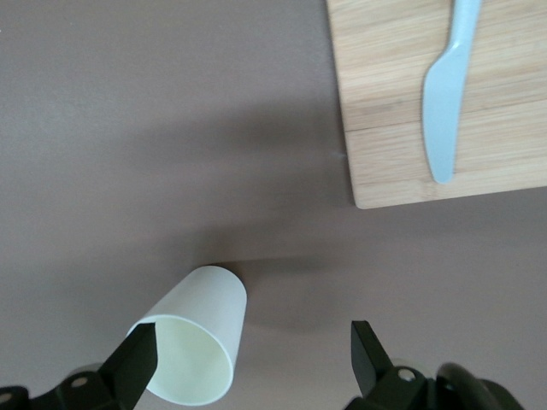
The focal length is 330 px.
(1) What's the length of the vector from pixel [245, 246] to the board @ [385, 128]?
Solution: 14.0 cm.
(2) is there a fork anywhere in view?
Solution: No, no fork.
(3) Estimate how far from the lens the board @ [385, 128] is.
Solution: 21.4 cm.
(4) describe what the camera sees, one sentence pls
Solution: A light blue knife rests on a wooden board at the top right, and a white cup lies on its side on a grey surface near the black gripper fingers.
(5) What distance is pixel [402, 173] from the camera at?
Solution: 22.2 cm.
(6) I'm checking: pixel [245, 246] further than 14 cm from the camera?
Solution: Yes.
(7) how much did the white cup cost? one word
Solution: Unknown
